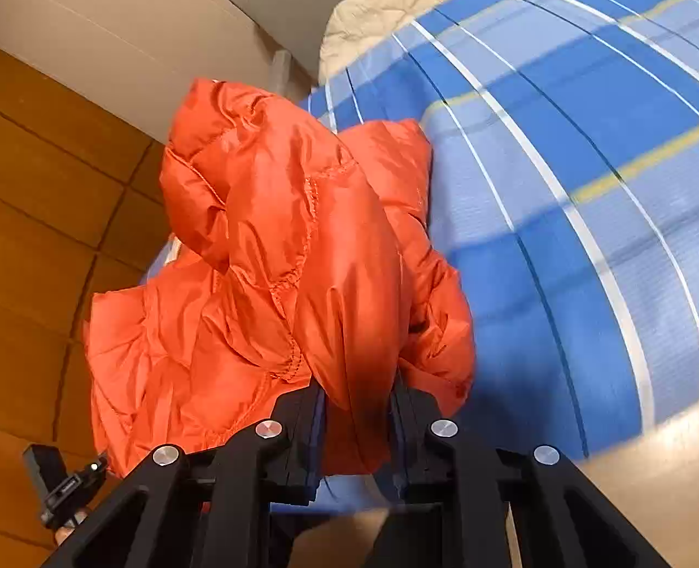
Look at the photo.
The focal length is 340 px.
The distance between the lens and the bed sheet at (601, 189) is 15 centimeters.
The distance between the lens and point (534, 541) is 5 centimeters.
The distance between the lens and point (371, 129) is 23 centimeters.
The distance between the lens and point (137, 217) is 132 centimeters.
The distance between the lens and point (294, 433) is 8 centimeters.
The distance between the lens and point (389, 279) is 10 centimeters.
